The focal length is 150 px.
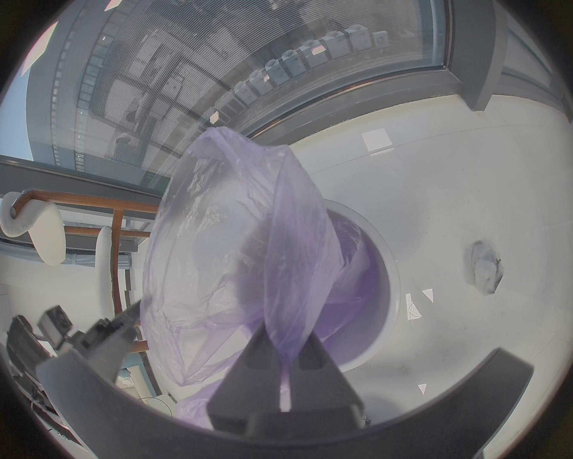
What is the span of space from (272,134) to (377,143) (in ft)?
1.042

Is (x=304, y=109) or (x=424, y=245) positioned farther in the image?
(x=304, y=109)

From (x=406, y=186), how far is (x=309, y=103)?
36.9cm

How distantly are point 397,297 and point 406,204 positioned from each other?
0.935 ft

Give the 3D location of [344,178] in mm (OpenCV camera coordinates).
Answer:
(156, -139, 382)

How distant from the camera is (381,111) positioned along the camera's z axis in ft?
1.094

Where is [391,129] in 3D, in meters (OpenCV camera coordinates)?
(0.289, -0.276, 0.322)

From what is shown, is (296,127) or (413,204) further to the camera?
(296,127)

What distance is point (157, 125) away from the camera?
14.55 inches

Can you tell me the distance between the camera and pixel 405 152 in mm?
307

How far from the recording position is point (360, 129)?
0.364 m

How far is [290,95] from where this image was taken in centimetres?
38.0

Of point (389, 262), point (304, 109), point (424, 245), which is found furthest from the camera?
point (304, 109)

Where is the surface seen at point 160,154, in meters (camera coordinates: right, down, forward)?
(-0.520, -0.319, 0.493)

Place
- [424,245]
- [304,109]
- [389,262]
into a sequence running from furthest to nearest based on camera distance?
[304,109], [424,245], [389,262]

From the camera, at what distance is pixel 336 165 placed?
393 mm

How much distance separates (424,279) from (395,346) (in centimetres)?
18.2

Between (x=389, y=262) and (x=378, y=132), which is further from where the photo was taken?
(x=378, y=132)

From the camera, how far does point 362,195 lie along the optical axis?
0.358 metres

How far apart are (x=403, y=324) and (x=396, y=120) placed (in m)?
0.533

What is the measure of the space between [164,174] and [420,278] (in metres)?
1.045

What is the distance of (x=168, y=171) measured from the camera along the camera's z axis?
60.7 centimetres

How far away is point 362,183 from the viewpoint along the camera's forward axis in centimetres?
35.8
